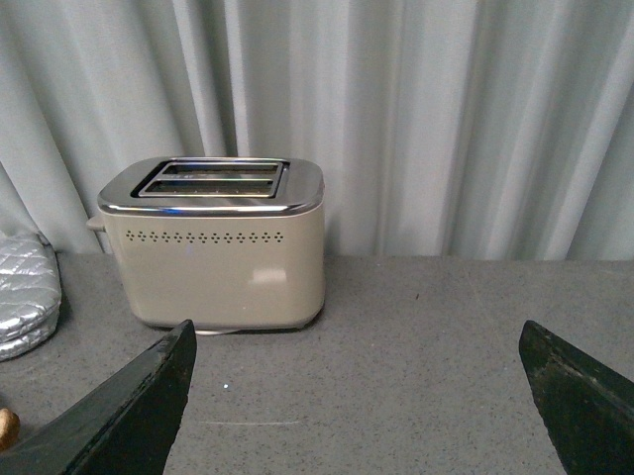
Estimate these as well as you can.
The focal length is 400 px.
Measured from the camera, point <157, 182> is 45.3 cm away.
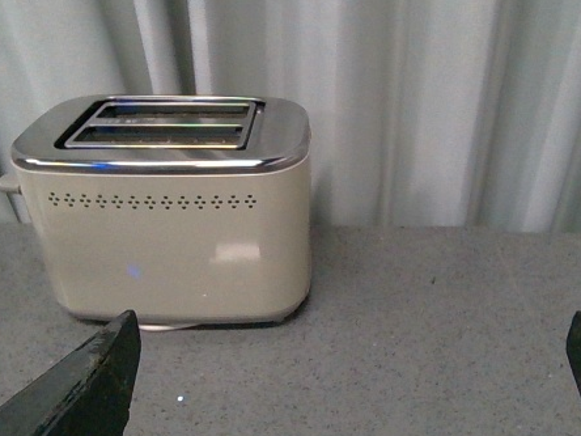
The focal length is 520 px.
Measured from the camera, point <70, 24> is 53.0 cm away.
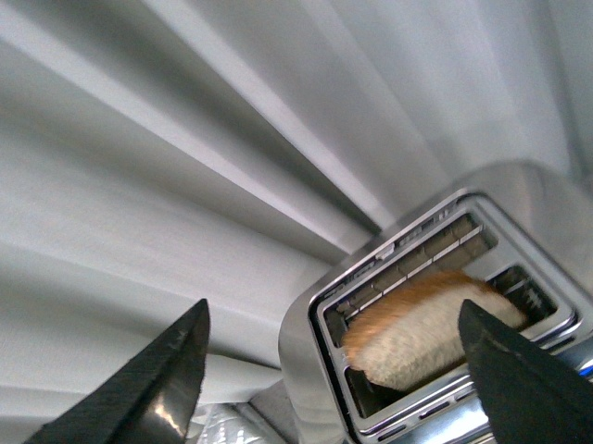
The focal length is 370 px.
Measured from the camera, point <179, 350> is 7.7 cm away.
